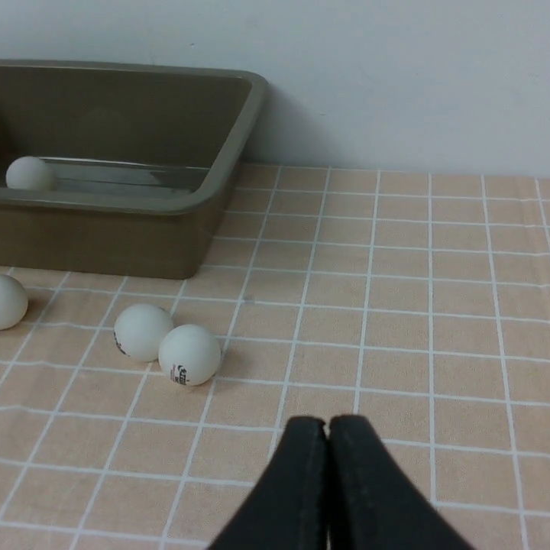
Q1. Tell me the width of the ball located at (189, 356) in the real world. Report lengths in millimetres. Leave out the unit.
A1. 39

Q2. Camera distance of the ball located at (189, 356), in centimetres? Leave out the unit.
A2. 44.1

